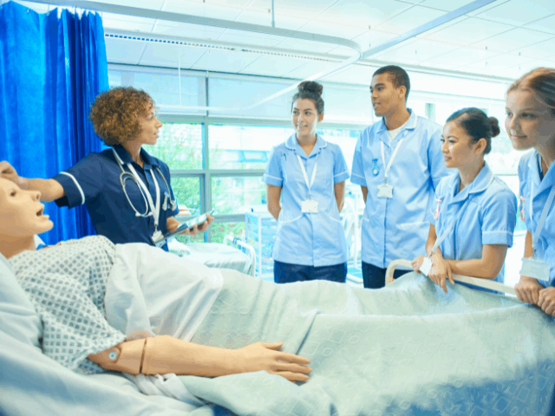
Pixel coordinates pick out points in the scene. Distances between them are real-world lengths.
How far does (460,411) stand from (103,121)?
161 centimetres

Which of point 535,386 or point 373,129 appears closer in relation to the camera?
point 535,386

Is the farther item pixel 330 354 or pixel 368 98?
pixel 368 98

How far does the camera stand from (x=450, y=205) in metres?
1.61

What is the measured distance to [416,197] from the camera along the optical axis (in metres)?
1.95

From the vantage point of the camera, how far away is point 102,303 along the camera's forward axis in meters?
1.05

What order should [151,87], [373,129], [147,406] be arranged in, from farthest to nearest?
[151,87] → [373,129] → [147,406]

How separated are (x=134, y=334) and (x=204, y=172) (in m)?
4.28

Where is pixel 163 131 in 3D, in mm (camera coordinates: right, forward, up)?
(-1499, 5114, 1012)

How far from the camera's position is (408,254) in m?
1.93

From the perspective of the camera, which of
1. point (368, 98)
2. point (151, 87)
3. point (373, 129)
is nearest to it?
point (373, 129)

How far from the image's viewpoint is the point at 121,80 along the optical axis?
15.7 feet

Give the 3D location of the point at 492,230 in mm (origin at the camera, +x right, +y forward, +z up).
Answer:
(803, 1420, -86)

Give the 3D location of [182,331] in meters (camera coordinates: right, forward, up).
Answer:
(-0.28, 1.14, -0.36)

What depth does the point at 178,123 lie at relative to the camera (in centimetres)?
514

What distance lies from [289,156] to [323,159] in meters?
0.20

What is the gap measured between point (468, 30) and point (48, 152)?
3.76 m

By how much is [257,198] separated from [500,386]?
15.7 ft

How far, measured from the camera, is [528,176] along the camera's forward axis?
128 cm

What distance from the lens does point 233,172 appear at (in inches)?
211

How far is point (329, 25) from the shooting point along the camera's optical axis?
3.68 m

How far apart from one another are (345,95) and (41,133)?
504 centimetres

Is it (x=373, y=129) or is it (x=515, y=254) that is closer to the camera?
(x=373, y=129)
